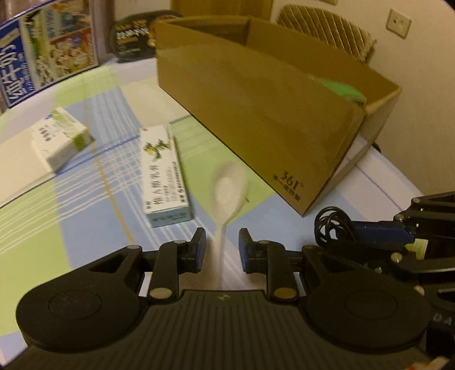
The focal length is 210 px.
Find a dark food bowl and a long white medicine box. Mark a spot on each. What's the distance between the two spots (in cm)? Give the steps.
Dark food bowl: at (134, 37), depth: about 40.2 cm
Long white medicine box: at (163, 174), depth: about 19.7 cm
Difference across the image: about 38.5 cm
Depth difference = 40.2 - 19.7 = 20.5 cm
Distance = sqrt(difference across the image^2 + depth difference^2) = sqrt(38.5^2 + 20.5^2) = 43.6 cm
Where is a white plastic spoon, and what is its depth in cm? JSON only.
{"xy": [227, 191], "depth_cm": 22.5}
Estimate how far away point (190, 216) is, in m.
0.191
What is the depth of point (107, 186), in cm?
21.2
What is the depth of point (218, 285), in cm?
15.9
